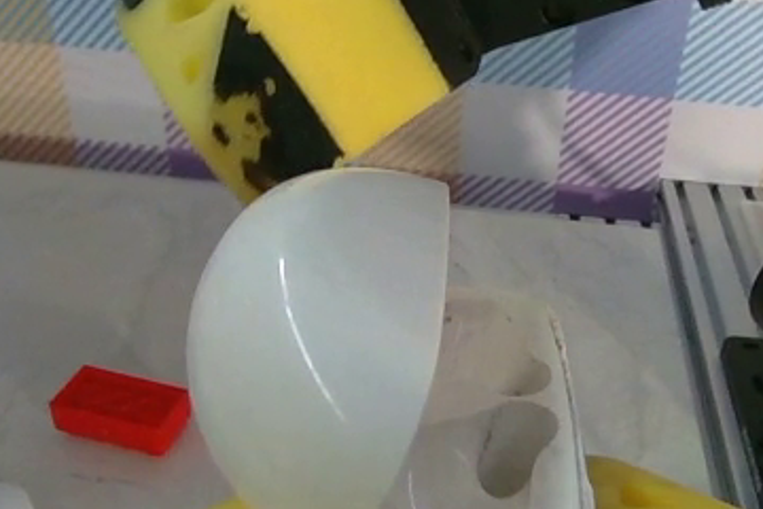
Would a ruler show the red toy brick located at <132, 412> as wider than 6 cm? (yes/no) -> no
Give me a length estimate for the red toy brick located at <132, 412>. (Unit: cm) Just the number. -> 6.8
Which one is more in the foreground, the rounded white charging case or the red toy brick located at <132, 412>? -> rounded white charging case
